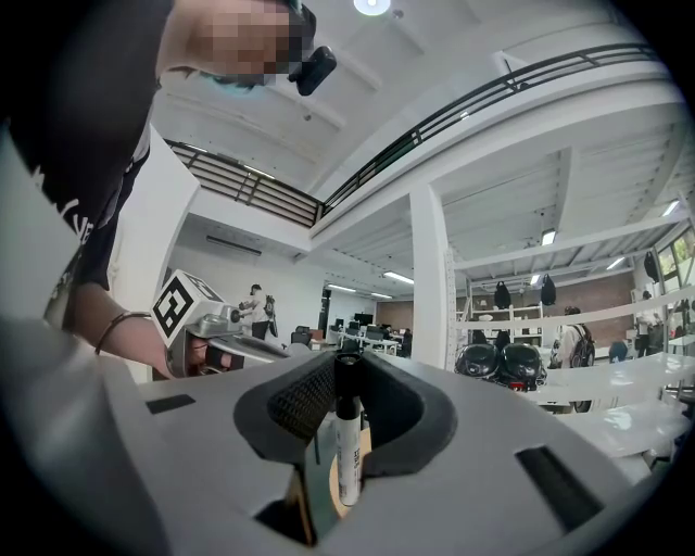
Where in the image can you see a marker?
(348, 440)

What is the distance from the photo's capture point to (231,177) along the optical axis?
2.605m

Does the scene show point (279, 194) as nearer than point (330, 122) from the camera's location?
Yes

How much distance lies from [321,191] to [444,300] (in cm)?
509.5

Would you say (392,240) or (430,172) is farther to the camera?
(392,240)

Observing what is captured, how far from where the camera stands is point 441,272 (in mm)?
1093

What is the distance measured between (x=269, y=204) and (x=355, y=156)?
99.74 inches

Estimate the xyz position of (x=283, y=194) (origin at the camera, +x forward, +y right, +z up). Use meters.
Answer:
(3.181, -1.347, 1.716)

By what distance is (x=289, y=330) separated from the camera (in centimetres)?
402.1

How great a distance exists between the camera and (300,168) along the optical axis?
201.40 inches

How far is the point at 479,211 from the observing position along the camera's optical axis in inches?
69.32

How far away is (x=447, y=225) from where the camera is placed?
2222 millimetres

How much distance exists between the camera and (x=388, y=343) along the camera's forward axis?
4.564 metres

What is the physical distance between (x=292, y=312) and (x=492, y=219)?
456.6 cm

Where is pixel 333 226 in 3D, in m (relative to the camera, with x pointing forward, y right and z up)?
(2.625, -0.216, 0.801)

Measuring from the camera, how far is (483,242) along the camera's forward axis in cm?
240.6

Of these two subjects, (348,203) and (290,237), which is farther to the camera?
(290,237)

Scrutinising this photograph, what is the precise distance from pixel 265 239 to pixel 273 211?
2.035 feet
